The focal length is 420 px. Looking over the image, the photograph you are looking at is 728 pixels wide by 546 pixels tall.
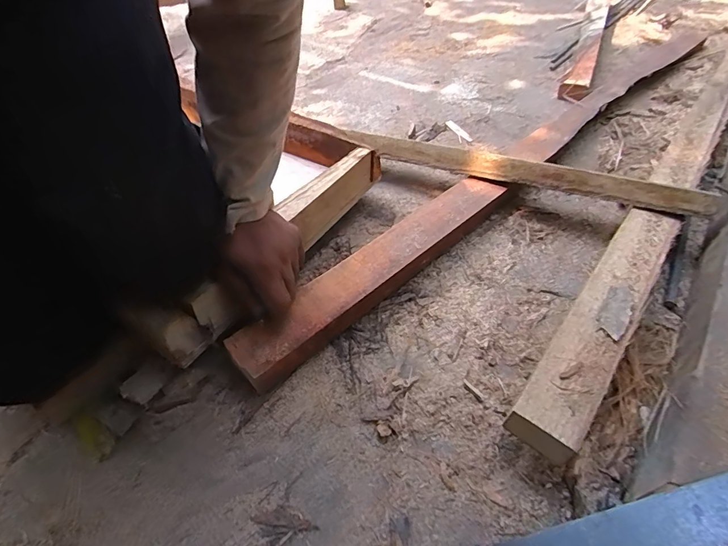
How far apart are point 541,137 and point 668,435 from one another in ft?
1.813

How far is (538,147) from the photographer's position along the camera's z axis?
28.95 inches

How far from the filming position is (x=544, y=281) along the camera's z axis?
56.6 centimetres

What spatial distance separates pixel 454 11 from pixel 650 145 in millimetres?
819

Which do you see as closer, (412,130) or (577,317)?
(577,317)

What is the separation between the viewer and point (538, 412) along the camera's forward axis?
1.184 feet

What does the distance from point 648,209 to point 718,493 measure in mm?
386

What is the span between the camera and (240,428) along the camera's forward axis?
429 millimetres

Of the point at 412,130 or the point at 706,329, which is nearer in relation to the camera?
the point at 706,329

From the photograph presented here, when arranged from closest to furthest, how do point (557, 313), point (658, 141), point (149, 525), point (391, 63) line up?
point (149, 525) → point (557, 313) → point (658, 141) → point (391, 63)

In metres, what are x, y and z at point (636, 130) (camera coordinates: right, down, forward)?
(0.543, -0.284, 0.847)

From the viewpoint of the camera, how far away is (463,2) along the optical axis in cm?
134.5

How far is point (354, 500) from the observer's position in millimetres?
384

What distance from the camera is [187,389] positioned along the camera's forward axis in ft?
1.476

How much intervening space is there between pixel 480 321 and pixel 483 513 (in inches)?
8.38

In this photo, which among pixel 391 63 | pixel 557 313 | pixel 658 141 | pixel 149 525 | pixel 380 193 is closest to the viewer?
pixel 149 525

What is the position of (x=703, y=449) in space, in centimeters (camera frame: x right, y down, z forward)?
(25.8, 13.4, 32.3)

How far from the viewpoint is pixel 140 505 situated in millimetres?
382

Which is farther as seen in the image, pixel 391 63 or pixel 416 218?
pixel 391 63

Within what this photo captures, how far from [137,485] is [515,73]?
1.111 meters

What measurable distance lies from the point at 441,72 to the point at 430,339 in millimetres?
798

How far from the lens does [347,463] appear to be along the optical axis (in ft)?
1.337

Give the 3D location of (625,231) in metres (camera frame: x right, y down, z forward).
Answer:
(0.329, -0.053, 0.535)
